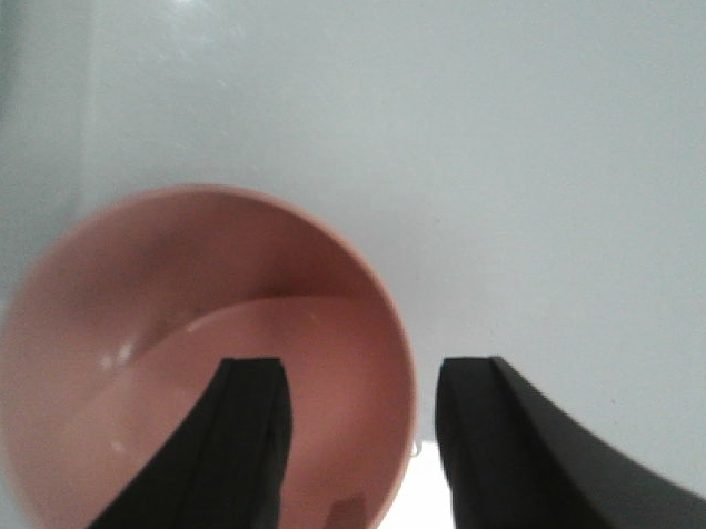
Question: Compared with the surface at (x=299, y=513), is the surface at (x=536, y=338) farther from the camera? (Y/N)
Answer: Y

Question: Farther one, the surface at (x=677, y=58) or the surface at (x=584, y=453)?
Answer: surface at (x=677, y=58)

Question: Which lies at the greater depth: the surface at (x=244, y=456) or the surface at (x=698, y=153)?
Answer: surface at (x=698, y=153)

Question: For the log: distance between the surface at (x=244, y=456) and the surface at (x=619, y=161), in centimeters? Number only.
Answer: 23.4

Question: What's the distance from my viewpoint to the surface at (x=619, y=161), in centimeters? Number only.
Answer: 25.4

